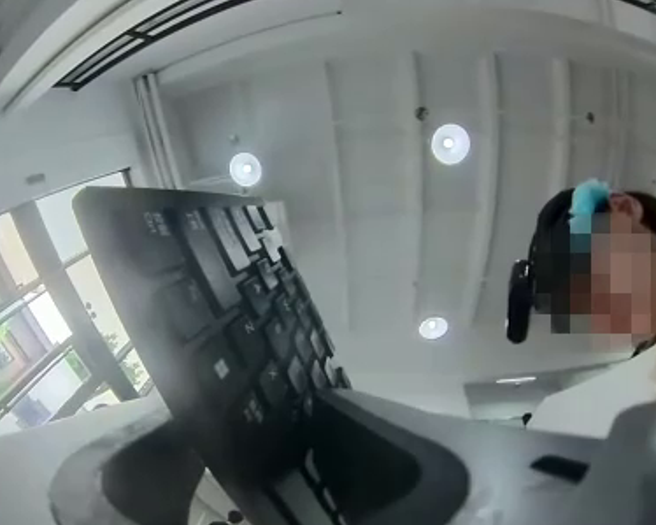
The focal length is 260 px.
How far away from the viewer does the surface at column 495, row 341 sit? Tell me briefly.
Estimated at 448 cm.
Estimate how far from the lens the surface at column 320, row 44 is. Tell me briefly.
257 cm.
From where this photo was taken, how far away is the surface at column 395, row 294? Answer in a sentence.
It's 442 cm away.
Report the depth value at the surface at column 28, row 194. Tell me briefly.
Roughly 157 cm from the viewpoint.
